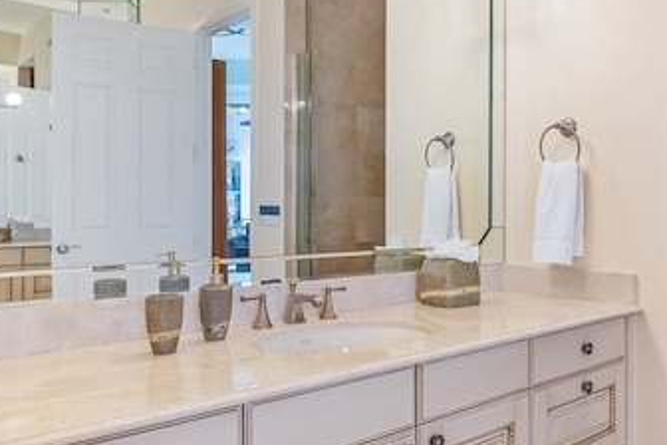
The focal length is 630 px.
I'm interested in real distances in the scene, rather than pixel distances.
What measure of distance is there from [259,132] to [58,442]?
1.06 m

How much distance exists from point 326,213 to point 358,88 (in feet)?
1.45

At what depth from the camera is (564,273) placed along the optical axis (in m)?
2.06

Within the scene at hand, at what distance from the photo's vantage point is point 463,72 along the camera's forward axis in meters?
2.31

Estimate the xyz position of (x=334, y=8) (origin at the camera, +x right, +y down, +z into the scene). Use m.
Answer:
(0.01, -0.69, 2.05)

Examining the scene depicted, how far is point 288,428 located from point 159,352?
386mm

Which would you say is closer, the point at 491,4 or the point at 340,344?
the point at 340,344

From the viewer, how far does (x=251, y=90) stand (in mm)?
1832

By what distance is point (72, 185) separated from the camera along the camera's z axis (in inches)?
61.5

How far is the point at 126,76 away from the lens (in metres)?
1.61

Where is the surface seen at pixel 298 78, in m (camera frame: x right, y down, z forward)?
(-0.09, -0.44, 1.96)

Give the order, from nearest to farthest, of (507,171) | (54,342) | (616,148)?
(54,342) → (616,148) → (507,171)

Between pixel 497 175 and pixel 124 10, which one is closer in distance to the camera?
pixel 124 10

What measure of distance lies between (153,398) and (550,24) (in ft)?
5.66

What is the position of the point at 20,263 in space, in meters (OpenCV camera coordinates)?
(-0.65, 0.08, 1.50)

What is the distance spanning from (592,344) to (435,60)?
1160mm

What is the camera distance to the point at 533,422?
1580 millimetres

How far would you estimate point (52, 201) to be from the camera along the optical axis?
5.06ft

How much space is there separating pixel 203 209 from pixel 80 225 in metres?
0.29

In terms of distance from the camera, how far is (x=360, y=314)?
6.26 feet

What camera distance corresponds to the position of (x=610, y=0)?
189cm

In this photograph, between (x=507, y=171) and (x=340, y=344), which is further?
(x=507, y=171)

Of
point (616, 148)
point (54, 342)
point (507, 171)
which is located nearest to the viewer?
point (54, 342)
